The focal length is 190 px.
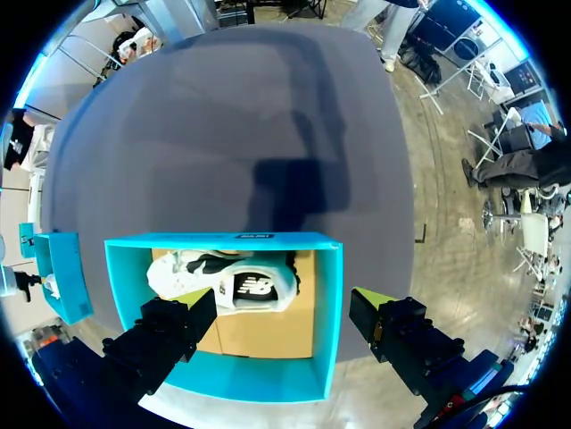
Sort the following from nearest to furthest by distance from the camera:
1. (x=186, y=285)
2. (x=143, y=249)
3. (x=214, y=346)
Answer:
(x=186, y=285), (x=143, y=249), (x=214, y=346)

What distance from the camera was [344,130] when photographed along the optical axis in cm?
35.3

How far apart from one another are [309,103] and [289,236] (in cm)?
28.9

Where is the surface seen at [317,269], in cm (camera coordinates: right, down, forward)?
(6.1, 9.4, 33.8)

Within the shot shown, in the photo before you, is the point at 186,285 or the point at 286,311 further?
the point at 286,311

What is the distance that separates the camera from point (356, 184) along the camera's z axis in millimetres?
354

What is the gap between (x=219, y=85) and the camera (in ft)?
1.143

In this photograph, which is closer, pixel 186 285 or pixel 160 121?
pixel 186 285

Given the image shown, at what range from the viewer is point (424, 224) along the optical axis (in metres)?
1.160

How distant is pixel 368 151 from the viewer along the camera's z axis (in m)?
0.355

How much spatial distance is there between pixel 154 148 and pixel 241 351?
51.1cm

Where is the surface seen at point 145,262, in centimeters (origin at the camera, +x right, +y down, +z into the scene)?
(-29.7, 9.4, 31.8)

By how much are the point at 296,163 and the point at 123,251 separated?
375mm

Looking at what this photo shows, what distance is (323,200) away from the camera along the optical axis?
35.3cm

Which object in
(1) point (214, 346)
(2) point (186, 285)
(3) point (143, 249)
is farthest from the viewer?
(1) point (214, 346)

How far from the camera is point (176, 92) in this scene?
1.136 feet

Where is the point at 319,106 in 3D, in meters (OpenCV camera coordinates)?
(0.077, -0.241, 0.352)

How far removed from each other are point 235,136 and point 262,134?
57mm

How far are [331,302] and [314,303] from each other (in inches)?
5.22

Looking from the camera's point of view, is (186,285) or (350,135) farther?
(350,135)

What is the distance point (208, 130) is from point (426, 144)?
161.5 cm

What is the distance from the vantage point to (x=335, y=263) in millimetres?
222

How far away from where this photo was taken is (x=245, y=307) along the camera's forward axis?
0.833 feet
